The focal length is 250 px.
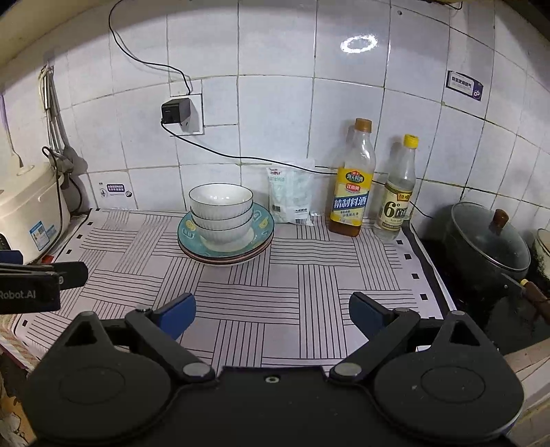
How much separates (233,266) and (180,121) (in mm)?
303

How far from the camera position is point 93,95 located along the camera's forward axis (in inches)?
17.81

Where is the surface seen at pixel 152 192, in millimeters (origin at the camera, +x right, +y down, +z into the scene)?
(-309, -118, 606)

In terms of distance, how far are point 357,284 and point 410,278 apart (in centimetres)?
12.0

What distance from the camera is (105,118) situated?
0.492 metres

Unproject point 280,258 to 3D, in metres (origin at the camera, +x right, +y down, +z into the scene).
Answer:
(0.018, 0.040, 0.489)

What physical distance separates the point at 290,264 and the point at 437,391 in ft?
1.421

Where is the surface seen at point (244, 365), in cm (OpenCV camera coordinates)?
(-3.5, 16.7, 30.3)

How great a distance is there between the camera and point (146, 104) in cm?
48.1

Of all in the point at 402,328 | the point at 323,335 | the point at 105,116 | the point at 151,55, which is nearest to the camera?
the point at 402,328

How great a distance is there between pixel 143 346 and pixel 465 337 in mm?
110

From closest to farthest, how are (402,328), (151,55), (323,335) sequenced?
(402,328) < (323,335) < (151,55)

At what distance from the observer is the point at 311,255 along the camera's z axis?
497 millimetres

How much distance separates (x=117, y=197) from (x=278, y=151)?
457 millimetres

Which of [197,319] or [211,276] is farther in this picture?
[211,276]

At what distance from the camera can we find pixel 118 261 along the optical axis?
461 mm

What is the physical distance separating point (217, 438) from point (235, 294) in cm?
37.9

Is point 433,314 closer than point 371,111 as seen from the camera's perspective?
Yes

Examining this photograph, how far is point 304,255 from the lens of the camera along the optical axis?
0.499 metres

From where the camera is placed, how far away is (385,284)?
430mm

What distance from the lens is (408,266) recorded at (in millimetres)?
472

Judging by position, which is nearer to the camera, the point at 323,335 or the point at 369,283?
the point at 323,335

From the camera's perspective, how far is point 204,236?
0.470 meters
